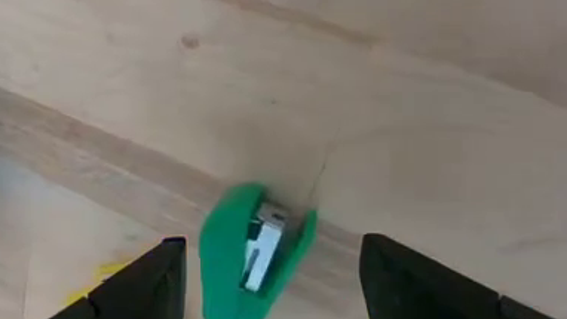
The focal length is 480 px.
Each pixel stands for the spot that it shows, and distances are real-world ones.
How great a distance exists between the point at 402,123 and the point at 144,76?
2.62 inches

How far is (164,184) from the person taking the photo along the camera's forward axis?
5.31 inches

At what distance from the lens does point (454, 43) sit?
4.28 inches

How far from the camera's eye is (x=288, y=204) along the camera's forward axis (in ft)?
0.423

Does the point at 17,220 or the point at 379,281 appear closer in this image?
the point at 379,281

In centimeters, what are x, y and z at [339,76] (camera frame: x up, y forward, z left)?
(1.9, 11.6, -1.3)

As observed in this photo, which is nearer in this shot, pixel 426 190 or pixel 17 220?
pixel 426 190

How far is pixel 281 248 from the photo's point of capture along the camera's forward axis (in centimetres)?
12.1

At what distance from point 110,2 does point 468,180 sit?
0.099m

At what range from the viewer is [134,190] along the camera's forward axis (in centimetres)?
13.7

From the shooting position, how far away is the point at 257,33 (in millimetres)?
116

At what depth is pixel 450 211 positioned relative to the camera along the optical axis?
0.397ft

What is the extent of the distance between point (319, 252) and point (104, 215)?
66 millimetres

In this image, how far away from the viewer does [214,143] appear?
0.127 m

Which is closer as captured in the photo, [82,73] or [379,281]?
[379,281]

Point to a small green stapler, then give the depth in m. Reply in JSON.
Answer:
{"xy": [254, 258], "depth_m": 0.118}

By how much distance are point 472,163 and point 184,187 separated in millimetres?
74

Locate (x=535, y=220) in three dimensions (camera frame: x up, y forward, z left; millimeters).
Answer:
(-14, 118, -58)
